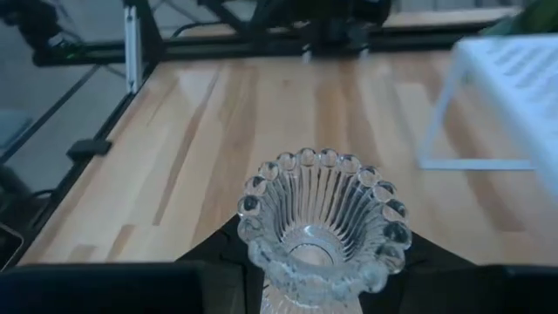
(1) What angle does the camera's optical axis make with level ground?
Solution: approx. 47°
